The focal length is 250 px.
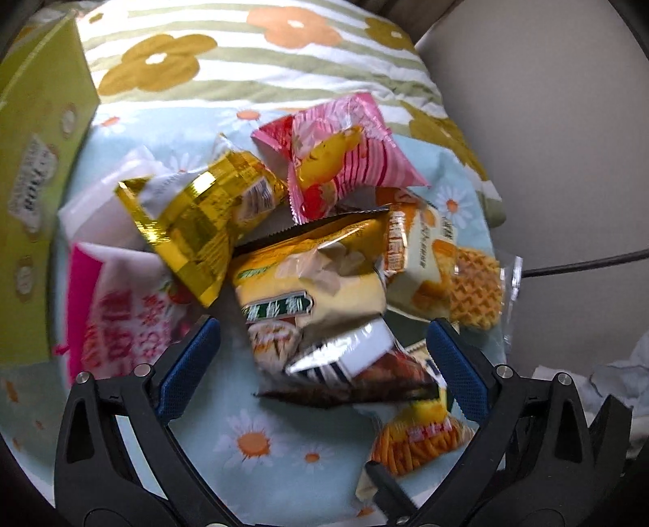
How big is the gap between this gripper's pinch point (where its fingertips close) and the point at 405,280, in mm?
57

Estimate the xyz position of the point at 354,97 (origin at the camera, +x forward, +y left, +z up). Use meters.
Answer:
(0.186, -0.026, 0.132)

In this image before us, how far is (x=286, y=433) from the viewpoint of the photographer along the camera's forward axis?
0.485ft

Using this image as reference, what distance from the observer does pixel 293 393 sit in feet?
0.391

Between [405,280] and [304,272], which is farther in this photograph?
[405,280]

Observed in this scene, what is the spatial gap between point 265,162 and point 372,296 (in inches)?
5.42

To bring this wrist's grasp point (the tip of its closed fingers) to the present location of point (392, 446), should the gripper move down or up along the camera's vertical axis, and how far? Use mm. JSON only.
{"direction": "down", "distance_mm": 86}

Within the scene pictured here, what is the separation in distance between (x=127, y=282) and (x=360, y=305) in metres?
0.109

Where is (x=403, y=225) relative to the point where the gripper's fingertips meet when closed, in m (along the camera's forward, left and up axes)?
(0.035, -0.055, 0.051)

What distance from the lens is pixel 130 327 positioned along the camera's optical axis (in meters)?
0.088

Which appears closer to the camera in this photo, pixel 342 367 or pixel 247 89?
pixel 342 367

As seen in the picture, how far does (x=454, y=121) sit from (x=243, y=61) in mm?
692

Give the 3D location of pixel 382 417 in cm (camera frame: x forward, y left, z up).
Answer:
(12.0, -3.4, -10.0)

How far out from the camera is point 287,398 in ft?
0.414

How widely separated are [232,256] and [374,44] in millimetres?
794

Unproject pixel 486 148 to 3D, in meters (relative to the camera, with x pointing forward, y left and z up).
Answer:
(0.594, -0.490, 0.307)

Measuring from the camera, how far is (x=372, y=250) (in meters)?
0.119

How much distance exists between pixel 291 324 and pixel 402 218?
11.0 centimetres

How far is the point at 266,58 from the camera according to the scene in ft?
1.475

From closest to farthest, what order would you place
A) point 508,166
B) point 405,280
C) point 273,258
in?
point 273,258 → point 405,280 → point 508,166

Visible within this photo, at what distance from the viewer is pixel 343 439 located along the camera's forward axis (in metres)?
0.161

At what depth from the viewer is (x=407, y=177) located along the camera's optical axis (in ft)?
0.539

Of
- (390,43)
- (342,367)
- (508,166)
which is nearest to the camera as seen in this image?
(342,367)

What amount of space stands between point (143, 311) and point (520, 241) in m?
0.734

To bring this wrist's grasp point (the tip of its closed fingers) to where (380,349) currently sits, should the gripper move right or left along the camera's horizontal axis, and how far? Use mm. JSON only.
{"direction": "right", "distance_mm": 25}

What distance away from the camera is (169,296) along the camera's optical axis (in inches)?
4.34

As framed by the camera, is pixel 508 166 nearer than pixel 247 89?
No
